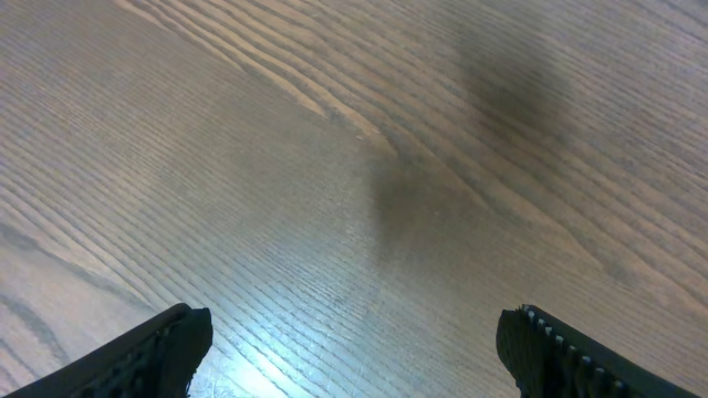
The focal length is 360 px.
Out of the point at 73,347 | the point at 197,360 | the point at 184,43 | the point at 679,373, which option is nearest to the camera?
the point at 197,360

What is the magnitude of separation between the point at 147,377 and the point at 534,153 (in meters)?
0.263

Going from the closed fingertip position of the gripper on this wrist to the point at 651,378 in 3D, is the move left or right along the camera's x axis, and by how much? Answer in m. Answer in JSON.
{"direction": "right", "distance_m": 0.051}

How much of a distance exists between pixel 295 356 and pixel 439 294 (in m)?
0.107

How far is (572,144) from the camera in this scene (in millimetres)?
259

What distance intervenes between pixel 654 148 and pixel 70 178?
17.11 inches

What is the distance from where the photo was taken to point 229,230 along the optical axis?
0.261 meters

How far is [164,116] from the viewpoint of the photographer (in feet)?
0.908

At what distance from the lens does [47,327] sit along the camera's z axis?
256 millimetres

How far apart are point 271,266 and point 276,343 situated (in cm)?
5.2

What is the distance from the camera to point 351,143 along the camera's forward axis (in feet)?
0.874

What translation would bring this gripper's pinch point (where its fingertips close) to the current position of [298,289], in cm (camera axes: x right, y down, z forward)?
(-4.0, 2.9, 15.7)

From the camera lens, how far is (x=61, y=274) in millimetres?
261

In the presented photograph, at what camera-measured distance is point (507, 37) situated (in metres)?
0.274

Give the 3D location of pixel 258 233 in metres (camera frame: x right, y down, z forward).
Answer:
(-0.071, 0.025, 0.259)

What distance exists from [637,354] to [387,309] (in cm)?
16.7

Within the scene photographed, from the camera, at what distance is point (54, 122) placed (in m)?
0.280

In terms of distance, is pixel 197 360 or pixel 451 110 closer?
pixel 197 360

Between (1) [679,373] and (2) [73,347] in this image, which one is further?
(2) [73,347]

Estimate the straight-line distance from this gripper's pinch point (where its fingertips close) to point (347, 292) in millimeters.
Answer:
158

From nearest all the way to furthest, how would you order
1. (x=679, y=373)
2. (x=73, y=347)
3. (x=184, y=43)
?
(x=679, y=373) → (x=73, y=347) → (x=184, y=43)

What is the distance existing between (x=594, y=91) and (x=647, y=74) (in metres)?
0.042

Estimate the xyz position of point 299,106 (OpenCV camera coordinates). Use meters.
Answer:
(-0.043, -0.070, 0.273)

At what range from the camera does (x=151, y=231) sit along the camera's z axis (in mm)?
263

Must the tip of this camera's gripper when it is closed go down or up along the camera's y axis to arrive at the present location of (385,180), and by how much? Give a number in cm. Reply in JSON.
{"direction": "up", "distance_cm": 4.7}

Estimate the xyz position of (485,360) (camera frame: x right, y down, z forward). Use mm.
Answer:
(86, 108, 239)
